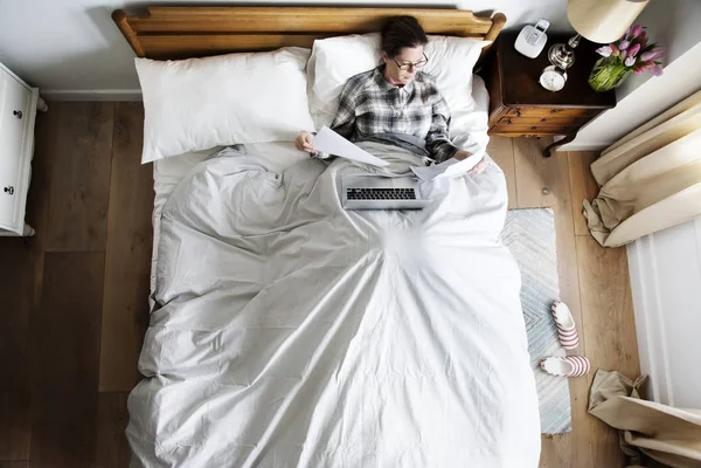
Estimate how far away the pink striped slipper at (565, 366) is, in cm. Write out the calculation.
Opposite edges: (540, 367), (590, 366)
Real span across the line of sight ≈ 19.7 cm
Apparent span = √((590 - 540)² + (367 - 366)²) = 50 px
Focal length ≈ 470 px
Distance from the camera = focal length · real span / apparent span = 470 · 19.7 / 50 = 185.2 cm
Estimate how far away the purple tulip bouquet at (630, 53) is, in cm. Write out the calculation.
Opposite edges: (590, 73), (664, 50)
Real span across the line of sight ≈ 25.0 cm
Apparent span = √((664 - 590)² + (73 - 50)²) = 77 px
Distance from the camera = focal length · real span / apparent span = 470 · 25.0 / 77 = 152.6 cm
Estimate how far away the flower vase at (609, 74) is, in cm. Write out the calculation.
Opposite edges: (619, 60), (594, 90)
Real span across the line of sight ≈ 13.4 cm
Apparent span = √((619 - 594)² + (90 - 60)²) = 39 px
Distance from the camera = focal length · real span / apparent span = 470 · 13.4 / 39 = 161.5 cm
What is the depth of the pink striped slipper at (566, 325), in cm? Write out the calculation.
Opposite edges: (557, 300), (571, 350)
Real span across the line of sight ≈ 20.8 cm
Apparent span = √((571 - 557)² + (350 - 300)²) = 52 px
Distance from the camera = focal length · real span / apparent span = 470 · 20.8 / 52 = 188.0 cm
